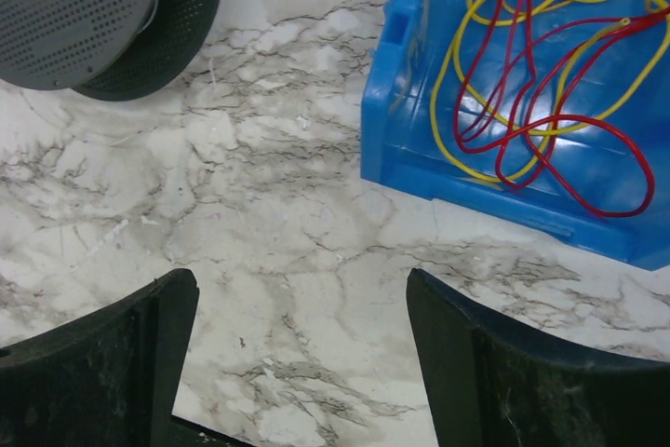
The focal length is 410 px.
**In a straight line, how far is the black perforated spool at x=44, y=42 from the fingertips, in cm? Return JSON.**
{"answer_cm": 24.5}

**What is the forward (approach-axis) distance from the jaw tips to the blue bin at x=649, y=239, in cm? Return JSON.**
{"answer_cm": 3.3}

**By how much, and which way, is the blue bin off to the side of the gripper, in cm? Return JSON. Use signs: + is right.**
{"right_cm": 16.2}

